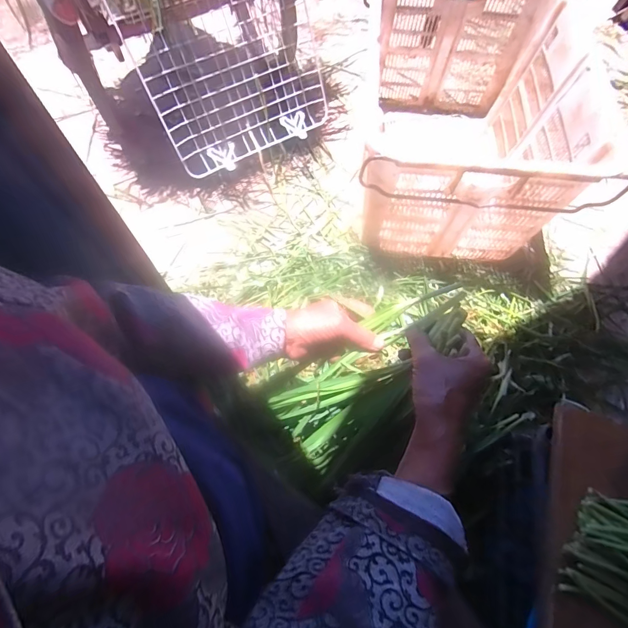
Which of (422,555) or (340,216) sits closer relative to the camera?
(422,555)

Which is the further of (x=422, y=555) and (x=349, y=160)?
(x=349, y=160)

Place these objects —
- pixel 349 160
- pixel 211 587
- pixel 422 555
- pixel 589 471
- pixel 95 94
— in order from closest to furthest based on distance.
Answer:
pixel 211 587
pixel 422 555
pixel 589 471
pixel 95 94
pixel 349 160

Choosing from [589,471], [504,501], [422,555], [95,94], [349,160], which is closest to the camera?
[422,555]

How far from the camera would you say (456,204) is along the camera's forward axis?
0.789m

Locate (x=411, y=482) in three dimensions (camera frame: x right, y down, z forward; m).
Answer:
(0.081, 0.141, 0.307)

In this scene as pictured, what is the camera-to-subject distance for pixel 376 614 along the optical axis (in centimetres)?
24.9

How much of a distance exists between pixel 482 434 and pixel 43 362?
0.668 meters

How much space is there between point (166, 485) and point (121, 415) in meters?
0.050

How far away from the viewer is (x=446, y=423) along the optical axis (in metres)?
0.324

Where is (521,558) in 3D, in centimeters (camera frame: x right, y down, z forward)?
(33.1, 39.0, 59.2)

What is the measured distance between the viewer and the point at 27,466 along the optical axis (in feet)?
0.541

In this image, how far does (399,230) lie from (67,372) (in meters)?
0.825

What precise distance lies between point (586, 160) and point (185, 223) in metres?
0.963

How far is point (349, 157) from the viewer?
117.1 centimetres

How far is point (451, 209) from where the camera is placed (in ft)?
2.646

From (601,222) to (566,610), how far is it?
1.040 m

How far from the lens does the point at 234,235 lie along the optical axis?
3.365 ft

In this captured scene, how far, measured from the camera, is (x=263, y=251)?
998 millimetres

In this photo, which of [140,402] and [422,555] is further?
[422,555]

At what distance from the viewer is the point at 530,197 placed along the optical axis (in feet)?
2.470

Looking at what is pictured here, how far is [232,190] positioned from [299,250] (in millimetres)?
301

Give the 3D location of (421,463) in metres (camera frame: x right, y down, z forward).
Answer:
(0.093, 0.130, 0.320)
